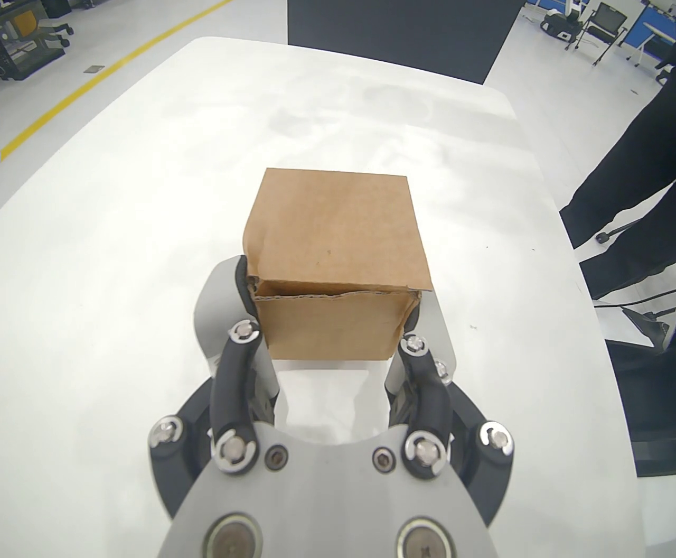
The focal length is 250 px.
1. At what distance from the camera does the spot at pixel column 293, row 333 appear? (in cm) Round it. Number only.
12
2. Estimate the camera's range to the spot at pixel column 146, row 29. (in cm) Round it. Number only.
209
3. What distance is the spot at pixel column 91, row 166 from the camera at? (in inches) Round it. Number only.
10
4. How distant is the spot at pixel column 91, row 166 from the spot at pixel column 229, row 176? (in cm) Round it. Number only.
15
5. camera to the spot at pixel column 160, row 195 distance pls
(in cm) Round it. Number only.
25
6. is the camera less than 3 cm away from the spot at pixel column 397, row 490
No.
